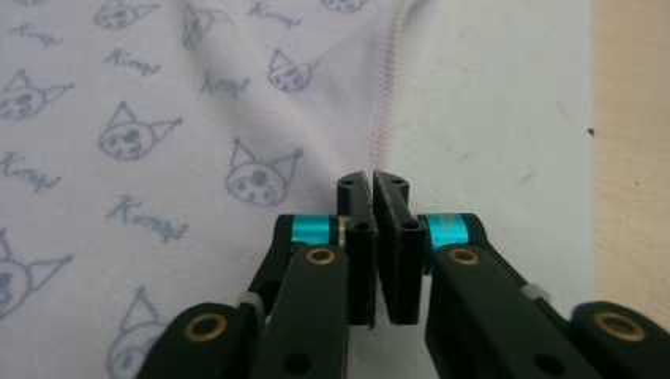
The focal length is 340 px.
Estimate the real-world distance between the surface at (440,229) and the surface at (82,283). Report lengths in centimetres. Digits only. 10.8
How far into the scene is the surface at (275,123), counting from the camera, in centimetres? Digits only. 13.7
Determine whether the surface at (599,275) is positioned farther from the camera than the surface at (624,138). Answer yes or no. No.
